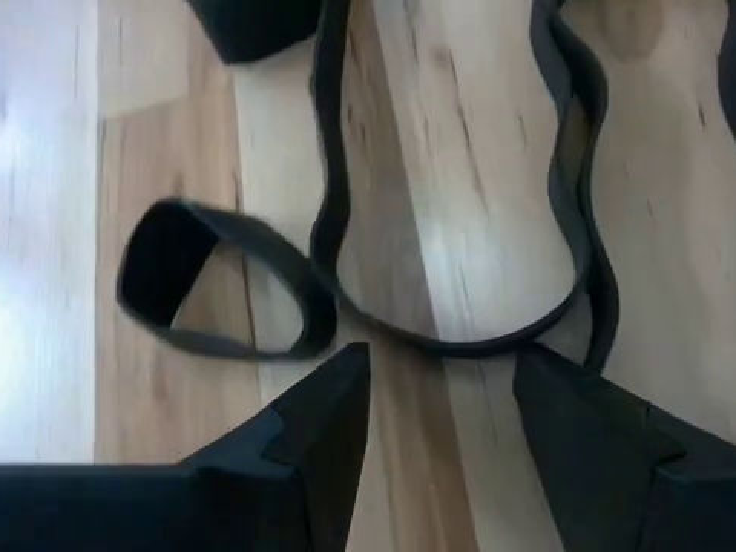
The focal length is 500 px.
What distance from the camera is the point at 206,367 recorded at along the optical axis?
12.5 cm

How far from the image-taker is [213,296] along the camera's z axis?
0.13m

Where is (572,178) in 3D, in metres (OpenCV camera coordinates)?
(0.049, -0.023, 0.115)

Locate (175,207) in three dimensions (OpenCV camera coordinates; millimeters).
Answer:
(-46, -16, 123)

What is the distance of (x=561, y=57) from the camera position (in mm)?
123

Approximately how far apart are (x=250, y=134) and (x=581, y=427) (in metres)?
0.11

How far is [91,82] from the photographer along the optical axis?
0.520 ft

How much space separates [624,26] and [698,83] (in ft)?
0.08

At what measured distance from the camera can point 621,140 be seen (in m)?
0.12

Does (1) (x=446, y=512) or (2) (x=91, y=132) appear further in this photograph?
(2) (x=91, y=132)

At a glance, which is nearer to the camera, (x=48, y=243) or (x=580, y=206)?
(x=580, y=206)

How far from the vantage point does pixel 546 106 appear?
12.4 cm

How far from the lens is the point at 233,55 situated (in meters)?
0.14

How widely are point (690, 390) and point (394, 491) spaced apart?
0.219ft

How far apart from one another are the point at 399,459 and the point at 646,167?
89 millimetres

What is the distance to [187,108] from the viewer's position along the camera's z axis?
0.15 metres

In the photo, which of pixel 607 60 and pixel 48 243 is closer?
pixel 607 60
